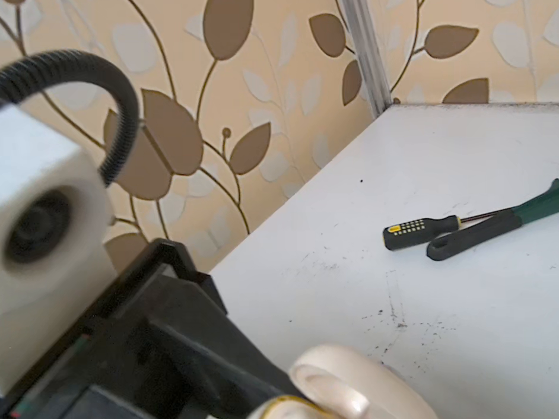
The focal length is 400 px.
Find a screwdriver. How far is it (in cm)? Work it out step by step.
Pixel: (416, 231)
Edges: (383, 239), (496, 213)
Apparent size = sqrt((496 - 383)^2 + (239 - 213)^2) = 116 px
True size: about 13.6 cm
Distance from the camera = focal length * true size / apparent size = 400 * 13.6 / 116 = 46.9 cm
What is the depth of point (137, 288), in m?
0.16
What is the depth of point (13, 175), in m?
0.08
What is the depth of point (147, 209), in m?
0.63
